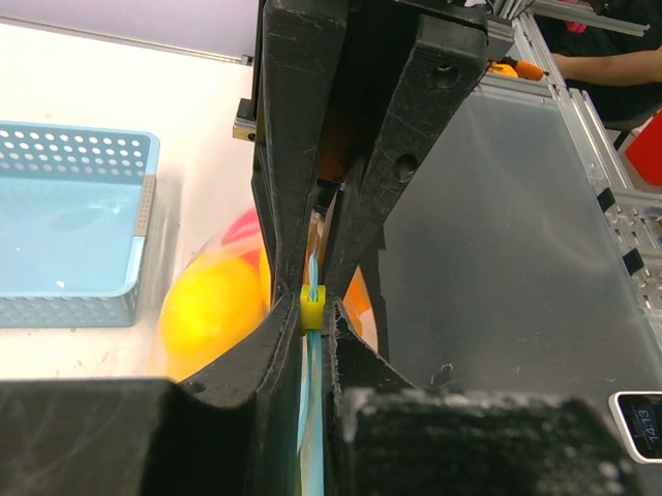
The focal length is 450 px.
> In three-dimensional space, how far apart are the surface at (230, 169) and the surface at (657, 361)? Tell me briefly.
About 0.612 m, straight-line.
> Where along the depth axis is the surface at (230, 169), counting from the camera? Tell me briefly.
Estimated at 0.603 m.
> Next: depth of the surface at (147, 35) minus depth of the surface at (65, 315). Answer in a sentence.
The surface at (147, 35) is farther by 0.352 m.
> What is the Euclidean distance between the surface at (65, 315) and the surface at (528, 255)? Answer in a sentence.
That's roughly 0.569 m.
